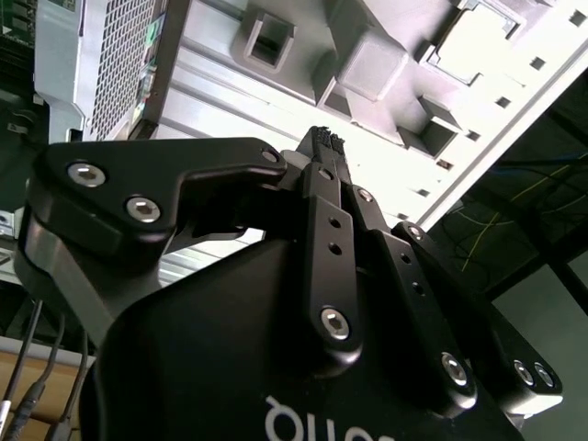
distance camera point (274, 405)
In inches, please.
2.4 inches.
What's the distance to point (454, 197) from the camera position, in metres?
0.418 metres.
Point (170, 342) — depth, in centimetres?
6.0 centimetres.
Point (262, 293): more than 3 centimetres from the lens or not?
Yes.
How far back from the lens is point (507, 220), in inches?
58.6 inches.
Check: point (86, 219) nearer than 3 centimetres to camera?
No.
